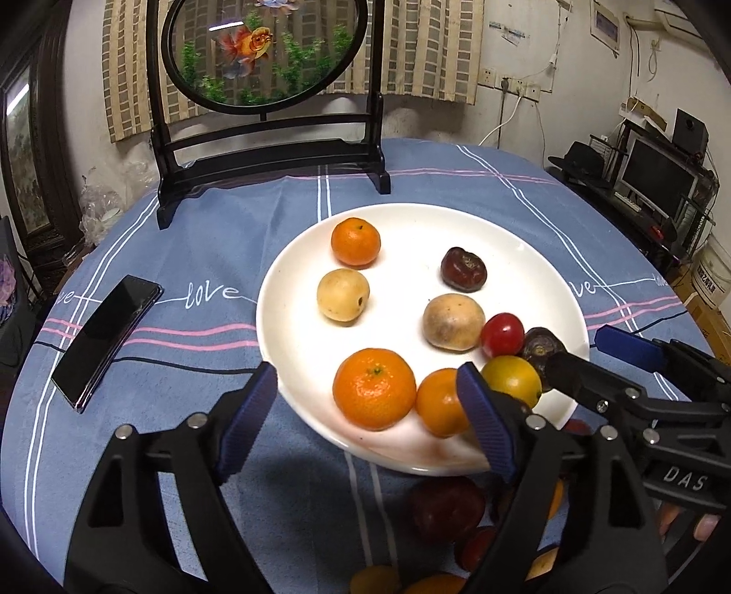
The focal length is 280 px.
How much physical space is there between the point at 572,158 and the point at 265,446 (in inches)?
54.24

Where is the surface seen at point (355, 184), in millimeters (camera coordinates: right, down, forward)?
(-16, -162, 412)

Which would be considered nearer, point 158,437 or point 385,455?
point 158,437

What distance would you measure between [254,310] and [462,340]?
15.6 centimetres

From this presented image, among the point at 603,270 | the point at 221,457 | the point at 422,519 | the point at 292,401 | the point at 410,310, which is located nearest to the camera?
the point at 221,457

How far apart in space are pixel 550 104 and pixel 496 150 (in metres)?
0.81

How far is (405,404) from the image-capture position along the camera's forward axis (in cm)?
13.5

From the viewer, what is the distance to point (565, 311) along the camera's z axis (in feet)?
0.63

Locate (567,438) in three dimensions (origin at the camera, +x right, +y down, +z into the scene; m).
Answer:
(0.063, 0.046, 0.061)

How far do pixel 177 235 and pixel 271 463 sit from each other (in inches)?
12.08

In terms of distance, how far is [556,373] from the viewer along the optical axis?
0.10 meters

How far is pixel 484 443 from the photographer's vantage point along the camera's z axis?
3.10 inches

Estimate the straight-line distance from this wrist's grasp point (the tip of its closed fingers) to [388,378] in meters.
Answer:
0.01

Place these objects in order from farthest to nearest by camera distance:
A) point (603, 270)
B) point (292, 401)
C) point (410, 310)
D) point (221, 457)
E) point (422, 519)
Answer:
point (603, 270), point (410, 310), point (292, 401), point (422, 519), point (221, 457)

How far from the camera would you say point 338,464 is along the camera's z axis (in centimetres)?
13.6

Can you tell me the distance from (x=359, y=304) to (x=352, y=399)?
80 mm

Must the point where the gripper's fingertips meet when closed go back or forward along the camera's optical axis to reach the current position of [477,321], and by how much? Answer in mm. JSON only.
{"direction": "forward", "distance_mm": 45}

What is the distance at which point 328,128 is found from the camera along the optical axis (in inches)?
36.14

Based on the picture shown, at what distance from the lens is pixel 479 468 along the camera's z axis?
107 millimetres

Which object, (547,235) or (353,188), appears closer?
(547,235)

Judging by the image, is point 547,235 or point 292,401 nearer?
point 292,401

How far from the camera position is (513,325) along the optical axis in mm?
161

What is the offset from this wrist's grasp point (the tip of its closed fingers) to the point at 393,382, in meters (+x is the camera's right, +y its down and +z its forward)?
(0.014, 0.011, 0.004)

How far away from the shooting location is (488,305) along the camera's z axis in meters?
0.22

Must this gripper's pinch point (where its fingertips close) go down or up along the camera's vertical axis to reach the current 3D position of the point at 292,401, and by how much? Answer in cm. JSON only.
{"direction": "down", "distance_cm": 2.2}

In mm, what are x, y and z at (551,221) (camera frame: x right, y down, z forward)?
(272, -100, 336)

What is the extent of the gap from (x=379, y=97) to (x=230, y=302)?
34.8cm
